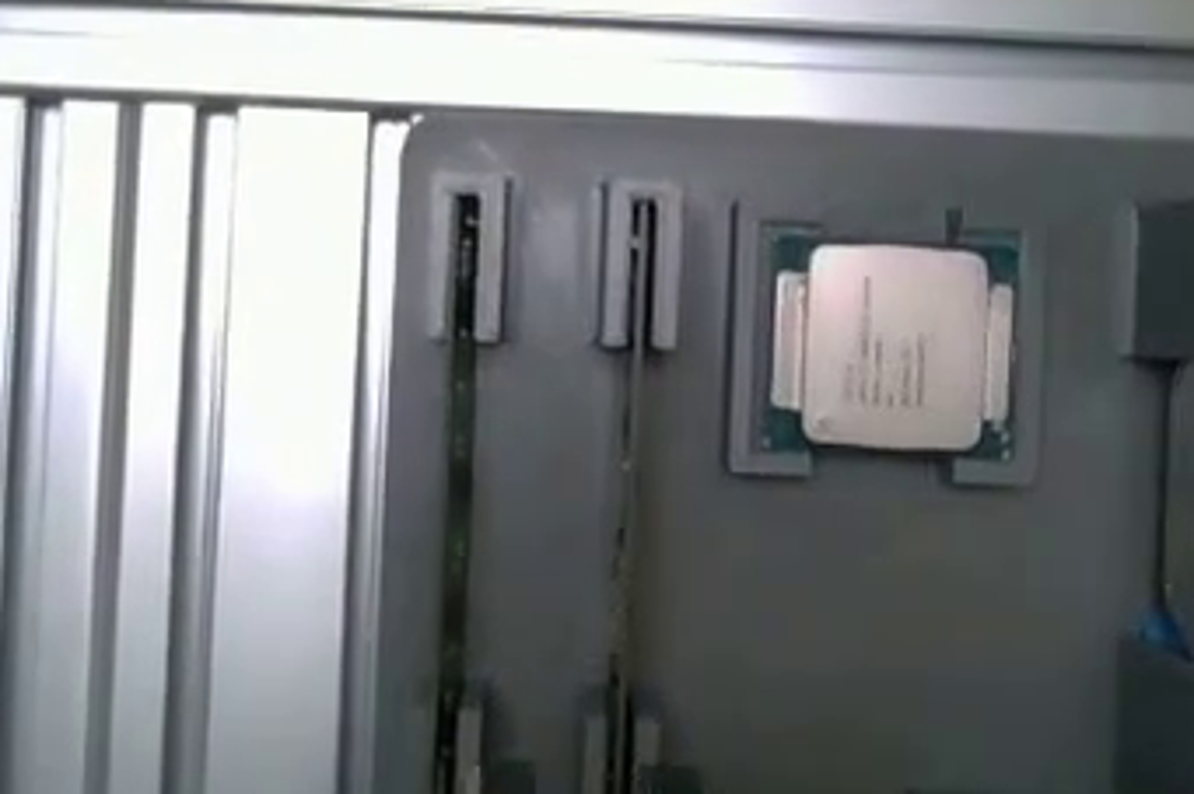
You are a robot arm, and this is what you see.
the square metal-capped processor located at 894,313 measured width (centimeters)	3.7
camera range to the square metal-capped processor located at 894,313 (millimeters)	283
